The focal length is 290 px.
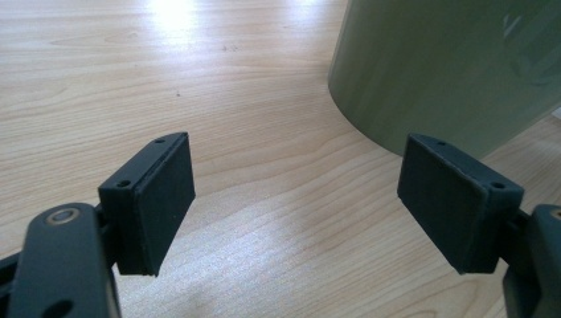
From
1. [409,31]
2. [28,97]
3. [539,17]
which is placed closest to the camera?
[539,17]

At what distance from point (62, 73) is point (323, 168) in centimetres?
20.9

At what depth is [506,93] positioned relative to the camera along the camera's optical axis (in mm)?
166

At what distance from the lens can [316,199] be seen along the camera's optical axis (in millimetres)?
189

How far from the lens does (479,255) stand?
0.076 meters

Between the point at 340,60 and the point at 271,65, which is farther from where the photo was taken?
the point at 271,65

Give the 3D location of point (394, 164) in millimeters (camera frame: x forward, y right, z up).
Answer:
(222, 88, -5)

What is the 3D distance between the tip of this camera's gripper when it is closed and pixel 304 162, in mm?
100

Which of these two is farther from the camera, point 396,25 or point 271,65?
point 271,65

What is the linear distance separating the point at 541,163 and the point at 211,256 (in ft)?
0.964

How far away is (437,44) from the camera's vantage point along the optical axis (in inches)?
6.36

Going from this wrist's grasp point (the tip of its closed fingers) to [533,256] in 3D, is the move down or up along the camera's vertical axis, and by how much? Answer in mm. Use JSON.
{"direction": "down", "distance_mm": 25}

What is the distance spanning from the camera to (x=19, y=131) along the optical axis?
180 millimetres

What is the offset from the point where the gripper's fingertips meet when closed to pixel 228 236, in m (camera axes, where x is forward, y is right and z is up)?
(0.056, -0.034, -0.049)

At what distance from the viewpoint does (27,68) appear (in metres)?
0.213

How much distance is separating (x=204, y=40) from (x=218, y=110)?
3.85 inches

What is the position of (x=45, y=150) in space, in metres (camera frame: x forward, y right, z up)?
(0.175, -0.144, 0.005)

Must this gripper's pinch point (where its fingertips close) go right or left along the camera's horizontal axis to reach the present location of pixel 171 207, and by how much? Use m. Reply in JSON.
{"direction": "left", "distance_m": 0.039}

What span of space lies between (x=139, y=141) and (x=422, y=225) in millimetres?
175

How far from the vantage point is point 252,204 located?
0.585ft

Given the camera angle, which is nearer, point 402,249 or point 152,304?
point 152,304

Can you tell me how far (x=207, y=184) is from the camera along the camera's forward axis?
18.1 cm

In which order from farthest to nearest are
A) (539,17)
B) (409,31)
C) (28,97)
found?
(28,97), (409,31), (539,17)

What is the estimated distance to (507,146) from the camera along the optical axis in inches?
10.30

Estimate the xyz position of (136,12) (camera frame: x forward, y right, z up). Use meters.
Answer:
(0.285, -0.144, 0.146)

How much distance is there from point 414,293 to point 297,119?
0.143 meters

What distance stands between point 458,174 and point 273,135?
149mm
